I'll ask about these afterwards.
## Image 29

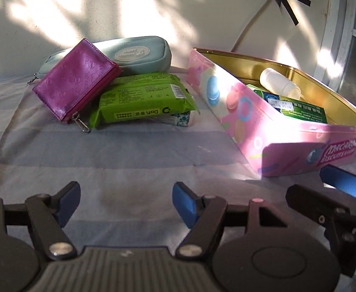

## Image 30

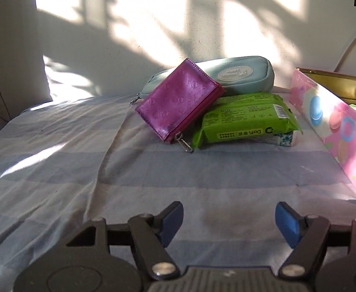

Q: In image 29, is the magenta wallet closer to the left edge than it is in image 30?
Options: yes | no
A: yes
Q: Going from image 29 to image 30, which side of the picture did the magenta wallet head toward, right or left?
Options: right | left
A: right
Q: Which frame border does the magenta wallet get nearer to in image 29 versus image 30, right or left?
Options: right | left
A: left
